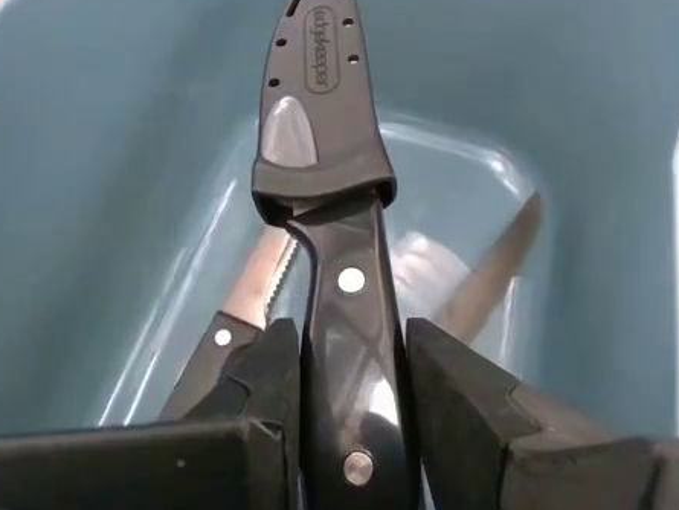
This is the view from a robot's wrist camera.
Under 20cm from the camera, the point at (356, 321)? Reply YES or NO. YES
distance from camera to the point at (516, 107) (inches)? 8.8in.
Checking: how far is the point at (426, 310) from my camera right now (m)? Maybe 0.206m.
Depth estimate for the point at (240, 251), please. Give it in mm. About 210mm from the camera.
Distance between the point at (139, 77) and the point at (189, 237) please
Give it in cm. ~6.9cm
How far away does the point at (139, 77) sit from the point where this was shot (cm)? 16.4cm, roughly.
